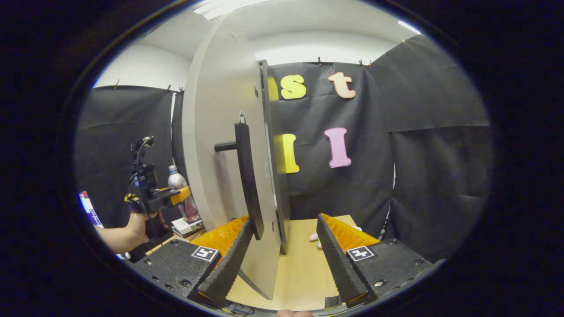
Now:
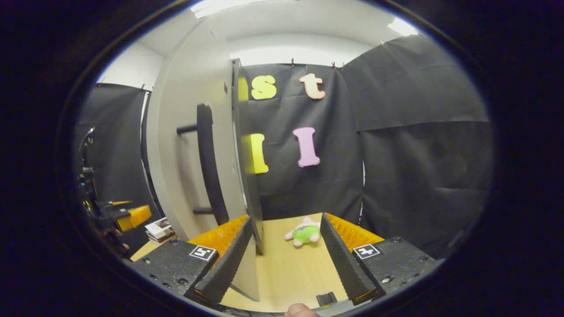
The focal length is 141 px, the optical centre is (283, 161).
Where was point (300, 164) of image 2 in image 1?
[331, 165]
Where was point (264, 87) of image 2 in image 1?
[293, 87]
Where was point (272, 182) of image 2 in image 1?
[303, 182]
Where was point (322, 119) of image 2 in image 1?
[353, 119]
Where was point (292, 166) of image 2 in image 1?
[323, 166]
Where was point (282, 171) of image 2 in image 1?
[313, 171]
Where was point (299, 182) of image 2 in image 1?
[330, 182]
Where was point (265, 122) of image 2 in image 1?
[296, 122]
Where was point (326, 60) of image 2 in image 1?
[353, 58]
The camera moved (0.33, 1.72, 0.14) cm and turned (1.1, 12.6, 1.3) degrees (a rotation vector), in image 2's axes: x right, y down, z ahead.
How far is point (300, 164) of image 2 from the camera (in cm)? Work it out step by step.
In image 1: (331, 165)
Lens distortion: small
Without the rotation = (331, 165) rotated by (-1.1, -12.6, -1.3) degrees = (298, 167)
Parallax in y = 167 − 164 = 3 px, too small to triangulate
Depth by eye ≈ 90.5 cm
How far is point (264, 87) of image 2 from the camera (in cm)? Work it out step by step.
In image 1: (293, 87)
Lens distortion: too large to triangulate
Depth by eye ≈ 85.4 cm
